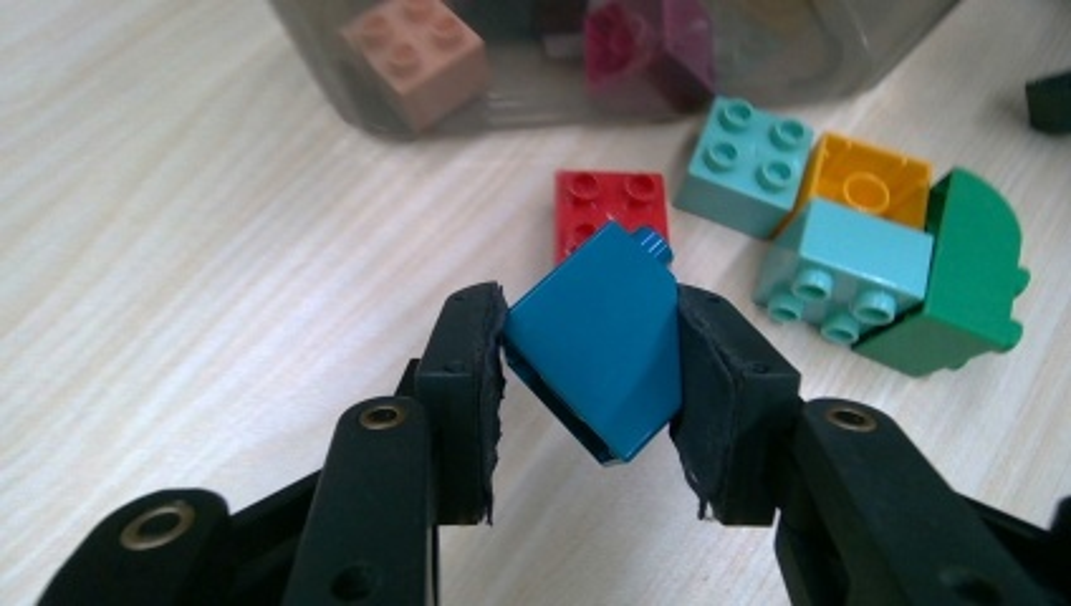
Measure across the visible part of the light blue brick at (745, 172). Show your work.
True size ~ 3.5 cm
Edge pixels: (726, 223), (767, 114)
Apparent size = sqrt((767 - 726)**2 + (223 - 114)**2) = 116 px
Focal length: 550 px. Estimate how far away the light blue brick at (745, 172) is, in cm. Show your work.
Distance = focal length * true size / apparent size = 550 * 3.5 / 116 = 16.6 cm
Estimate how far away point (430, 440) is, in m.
0.068
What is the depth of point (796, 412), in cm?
7.3
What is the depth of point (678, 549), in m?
0.140
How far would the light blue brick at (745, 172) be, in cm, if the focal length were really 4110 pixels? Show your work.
Distance = focal length * true size / apparent size = 4110 * 3.5 / 116 = 124.0 cm
